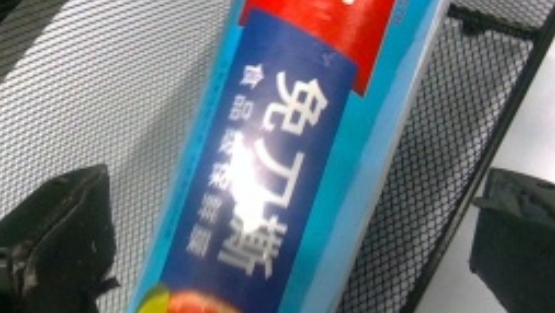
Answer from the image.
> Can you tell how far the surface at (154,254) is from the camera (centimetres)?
12.5 centimetres
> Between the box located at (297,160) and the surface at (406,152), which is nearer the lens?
the box located at (297,160)
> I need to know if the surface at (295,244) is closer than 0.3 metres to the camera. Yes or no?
yes
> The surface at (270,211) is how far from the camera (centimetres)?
11.5 centimetres
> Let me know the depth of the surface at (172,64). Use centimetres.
27.4 centimetres
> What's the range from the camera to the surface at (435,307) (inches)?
7.9 inches
